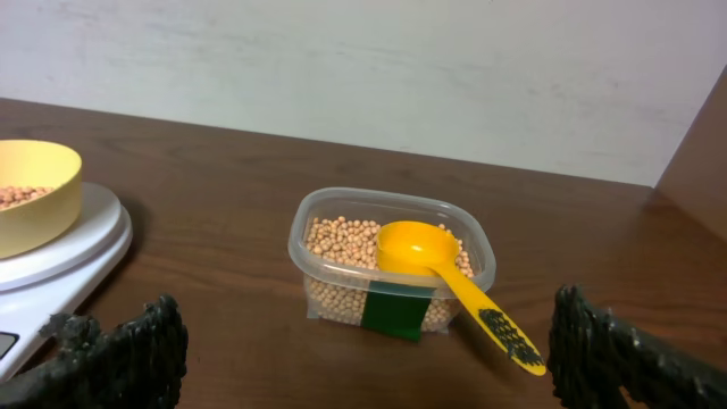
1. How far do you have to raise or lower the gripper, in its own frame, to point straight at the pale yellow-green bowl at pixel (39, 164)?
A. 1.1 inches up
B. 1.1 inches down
B. 1.1 inches down
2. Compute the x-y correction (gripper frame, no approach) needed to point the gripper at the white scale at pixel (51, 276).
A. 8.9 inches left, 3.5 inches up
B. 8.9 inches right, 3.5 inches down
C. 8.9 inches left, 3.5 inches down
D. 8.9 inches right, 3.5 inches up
C. 8.9 inches left, 3.5 inches down
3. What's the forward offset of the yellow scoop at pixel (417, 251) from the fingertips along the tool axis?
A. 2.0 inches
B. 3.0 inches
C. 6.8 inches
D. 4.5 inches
C. 6.8 inches
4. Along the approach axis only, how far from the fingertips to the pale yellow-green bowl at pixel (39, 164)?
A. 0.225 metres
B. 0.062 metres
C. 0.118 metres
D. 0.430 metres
A. 0.225 metres
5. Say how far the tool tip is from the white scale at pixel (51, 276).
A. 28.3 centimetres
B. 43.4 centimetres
A. 28.3 centimetres
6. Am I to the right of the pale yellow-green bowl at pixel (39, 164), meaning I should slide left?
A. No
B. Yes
B. Yes
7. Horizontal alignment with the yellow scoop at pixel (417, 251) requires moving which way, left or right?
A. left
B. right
B. right
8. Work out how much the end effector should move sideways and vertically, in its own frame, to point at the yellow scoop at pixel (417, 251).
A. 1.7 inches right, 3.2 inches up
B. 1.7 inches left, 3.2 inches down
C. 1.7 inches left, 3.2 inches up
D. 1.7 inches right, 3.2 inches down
D. 1.7 inches right, 3.2 inches down
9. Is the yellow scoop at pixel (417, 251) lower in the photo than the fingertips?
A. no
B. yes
A. no
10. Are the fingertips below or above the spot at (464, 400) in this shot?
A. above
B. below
A. above
